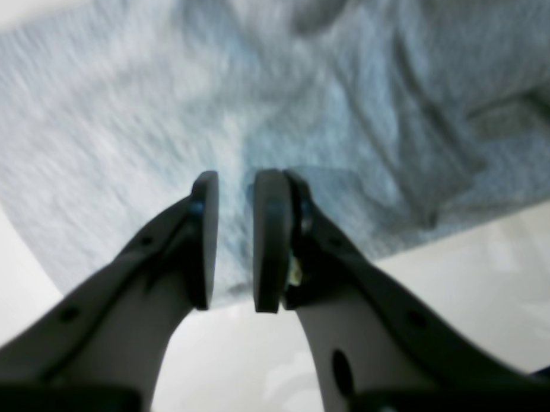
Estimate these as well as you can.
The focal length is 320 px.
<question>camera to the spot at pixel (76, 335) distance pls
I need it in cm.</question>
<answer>It's roughly 5.3 centimetres from the lens.</answer>
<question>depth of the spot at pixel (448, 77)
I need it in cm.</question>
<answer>That's 14.3 centimetres.</answer>
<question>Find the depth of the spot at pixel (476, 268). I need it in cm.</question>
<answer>Somewhere near 19.3 centimetres.</answer>
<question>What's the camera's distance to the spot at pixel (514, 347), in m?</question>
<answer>Looks like 0.204 metres.</answer>
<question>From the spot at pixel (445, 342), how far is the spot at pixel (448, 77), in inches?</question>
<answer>I get 4.9 inches.</answer>
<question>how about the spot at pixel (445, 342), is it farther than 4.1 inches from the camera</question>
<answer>No.</answer>
